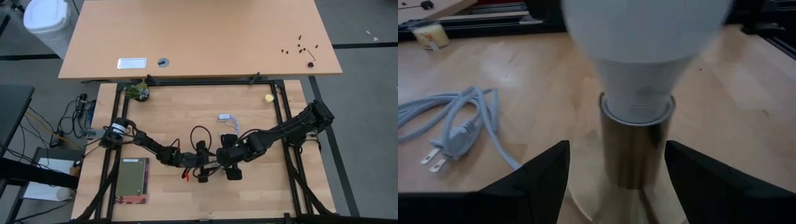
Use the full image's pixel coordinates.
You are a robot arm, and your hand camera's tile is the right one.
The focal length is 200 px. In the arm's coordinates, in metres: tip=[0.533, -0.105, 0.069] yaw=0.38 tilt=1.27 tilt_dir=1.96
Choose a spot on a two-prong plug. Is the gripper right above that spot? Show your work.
Two-prong plug: at (458, 140)
Going straight down, the gripper lands at: (615, 203)
Gap right in the image ≈ -0.142 m
Gap up in the image ≈ 0.056 m
Image right, in the arm's axes = (cos(yaw), sin(yaw)) = (cos(0.38), sin(0.38)) = (0.929, 0.371)
Image up, in the arm's axes = (-sin(yaw), cos(yaw)) = (-0.371, 0.929)
Move = gap right · image right + gap up · image up = -0.142 · (0.929, 0.371) + 0.056 · (-0.371, 0.929) = (-0.153, -0.001) m
Target = tip + move = (0.533, -0.105) + (-0.153, -0.001) = (0.380, -0.106) m
Length of the move = √((-0.153)² + (-0.001)²) = 0.153 m
Lined up (within 0.02 m)? 0.153 ≥ 0.02, so no
